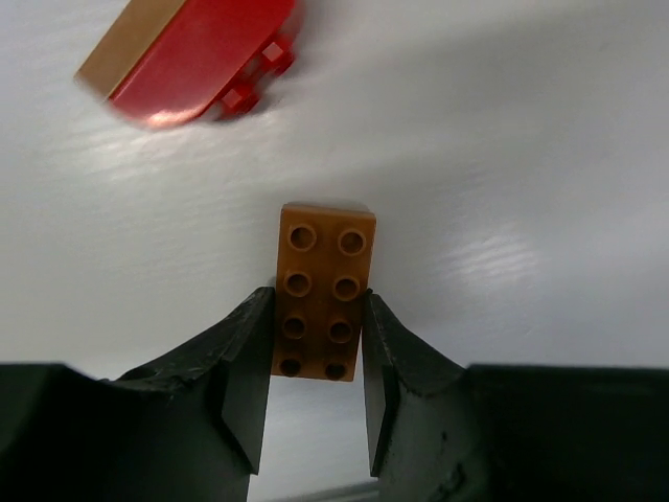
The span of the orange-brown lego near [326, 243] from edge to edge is 3 centimetres.
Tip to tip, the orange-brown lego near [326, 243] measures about 6 centimetres.
